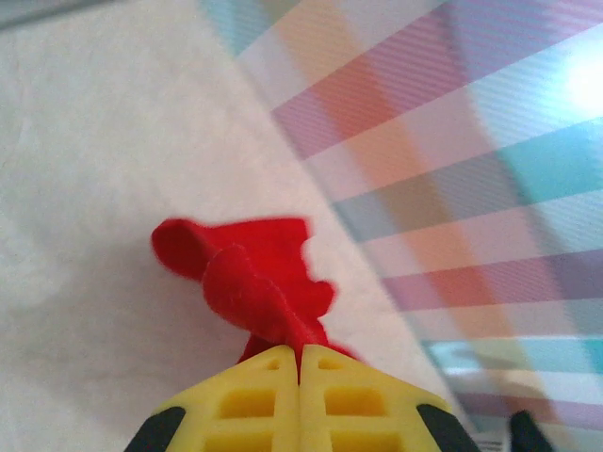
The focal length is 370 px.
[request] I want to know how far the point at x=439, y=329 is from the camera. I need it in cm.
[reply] 68.4 centimetres
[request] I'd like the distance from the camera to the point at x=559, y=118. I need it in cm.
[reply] 38.4 centimetres
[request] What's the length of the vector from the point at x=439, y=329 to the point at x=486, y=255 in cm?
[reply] 21.1 centimetres
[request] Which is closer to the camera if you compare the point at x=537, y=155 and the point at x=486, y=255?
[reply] the point at x=537, y=155
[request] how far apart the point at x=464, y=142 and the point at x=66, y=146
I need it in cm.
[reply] 43.1 centimetres
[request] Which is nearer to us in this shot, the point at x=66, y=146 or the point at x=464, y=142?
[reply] the point at x=66, y=146
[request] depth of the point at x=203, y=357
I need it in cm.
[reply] 39.2 centimetres
